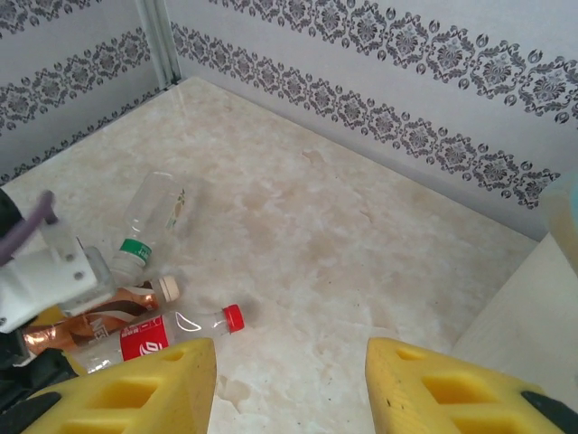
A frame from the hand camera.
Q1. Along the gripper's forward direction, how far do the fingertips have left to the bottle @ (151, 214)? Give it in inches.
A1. 14.6

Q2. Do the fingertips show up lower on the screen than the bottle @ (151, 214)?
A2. yes

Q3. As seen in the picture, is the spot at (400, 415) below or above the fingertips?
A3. below

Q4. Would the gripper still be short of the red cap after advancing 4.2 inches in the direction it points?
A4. yes

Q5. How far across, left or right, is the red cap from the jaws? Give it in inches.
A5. left 2.5

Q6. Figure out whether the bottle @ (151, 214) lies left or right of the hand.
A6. left

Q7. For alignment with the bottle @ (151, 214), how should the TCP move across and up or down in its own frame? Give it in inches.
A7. left 7.4 / down 5.2

